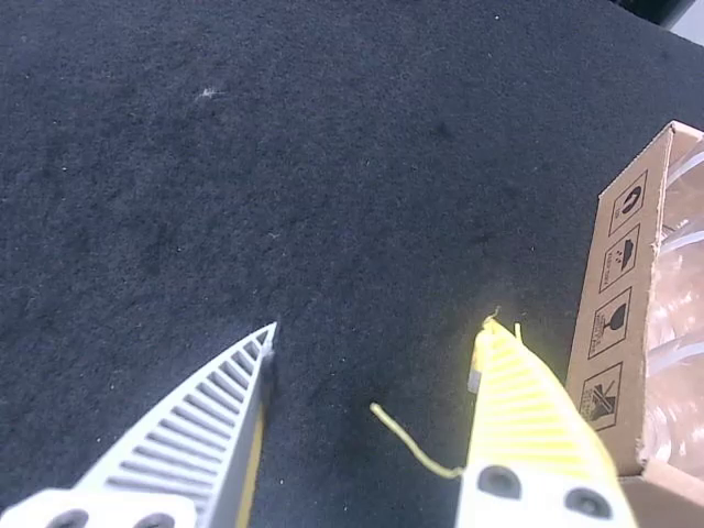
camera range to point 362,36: 28.9 centimetres
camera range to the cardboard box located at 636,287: 17.5 centimetres
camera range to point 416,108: 26.8 centimetres
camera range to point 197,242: 21.0 centimetres
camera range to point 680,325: 22.3 centimetres
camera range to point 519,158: 26.1 centimetres
